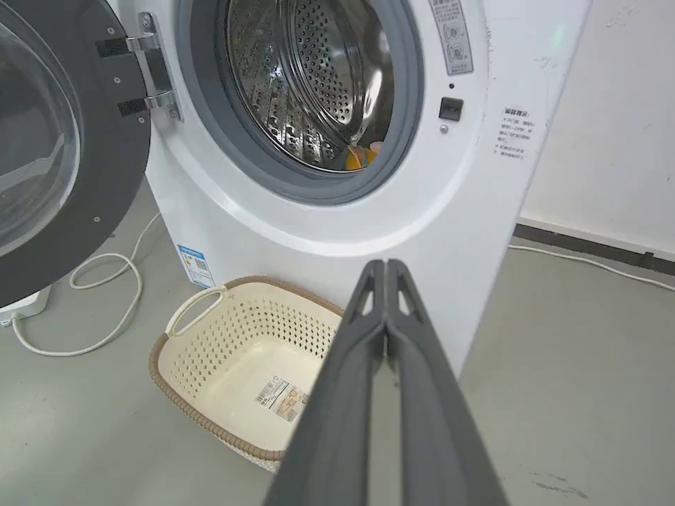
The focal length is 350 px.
Which object, the spot at pixel (349, 85) or the spot at pixel (290, 403), has more distance to the camera? Format: JSON
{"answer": "spot at pixel (349, 85)"}
The spot at pixel (290, 403) to the spot at pixel (66, 144), how far (inches)? Format: JSON
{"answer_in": 19.4}
Give the depth of the spot at pixel (66, 144) relative to the camera. Measure in inches. Format: JSON
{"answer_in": 17.1}
The spot at pixel (349, 197) is how far from the camera (inches)? Format: JSON
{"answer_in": 19.0}
What is the distance between the camera and the spot at pixel (619, 433) (inches)? Format: JSON
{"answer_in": 20.8}
Is the spot at pixel (640, 443) nearer than 10 inches to the camera or not? Format: JSON
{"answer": false}
At what distance from the camera does the spot at pixel (451, 165) appear (inches)? Format: JSON
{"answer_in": 15.1}
The spot at pixel (619, 433) to the spot at pixel (451, 165), how far (inches)? Format: JSON
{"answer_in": 22.1}
